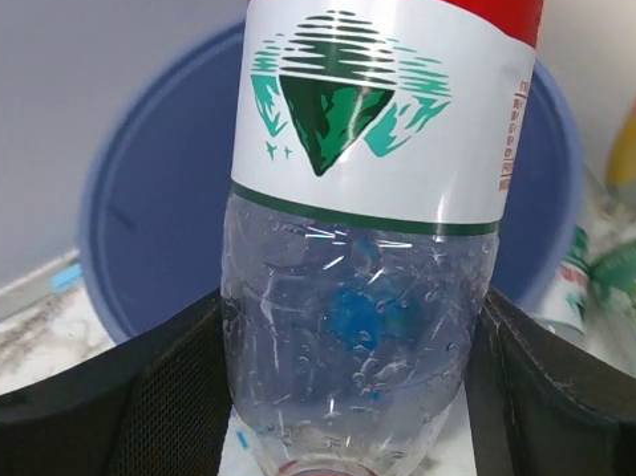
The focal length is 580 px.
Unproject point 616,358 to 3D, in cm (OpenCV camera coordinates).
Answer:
(25.0, 10.1, 45.9)

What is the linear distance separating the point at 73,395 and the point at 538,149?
0.257m

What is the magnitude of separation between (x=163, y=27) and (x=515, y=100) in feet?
1.413

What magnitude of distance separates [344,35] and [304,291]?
47 millimetres

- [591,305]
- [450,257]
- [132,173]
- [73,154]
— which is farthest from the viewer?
[73,154]

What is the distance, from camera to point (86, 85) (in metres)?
0.494

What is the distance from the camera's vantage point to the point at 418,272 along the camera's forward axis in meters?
0.107

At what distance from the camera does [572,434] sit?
0.065 metres

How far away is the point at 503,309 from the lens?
11.4 cm

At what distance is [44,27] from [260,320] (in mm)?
416

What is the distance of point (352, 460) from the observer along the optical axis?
11.9 cm

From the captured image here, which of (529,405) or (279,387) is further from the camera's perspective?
(279,387)

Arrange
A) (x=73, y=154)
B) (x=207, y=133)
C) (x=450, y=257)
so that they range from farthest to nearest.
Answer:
(x=73, y=154) > (x=207, y=133) > (x=450, y=257)

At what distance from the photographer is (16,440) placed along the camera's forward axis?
0.189 ft

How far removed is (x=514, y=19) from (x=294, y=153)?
4.7 cm

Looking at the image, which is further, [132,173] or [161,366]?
[132,173]

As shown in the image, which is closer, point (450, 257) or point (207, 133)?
point (450, 257)

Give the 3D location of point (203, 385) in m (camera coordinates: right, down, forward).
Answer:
(-0.022, 0.028, 0.115)

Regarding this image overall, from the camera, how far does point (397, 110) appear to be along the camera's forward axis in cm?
9.9

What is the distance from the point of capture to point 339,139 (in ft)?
0.331

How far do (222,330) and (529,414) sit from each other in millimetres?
67

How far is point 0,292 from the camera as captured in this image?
2.095 feet

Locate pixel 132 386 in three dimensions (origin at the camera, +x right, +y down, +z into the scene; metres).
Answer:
(-0.026, 0.021, 0.085)
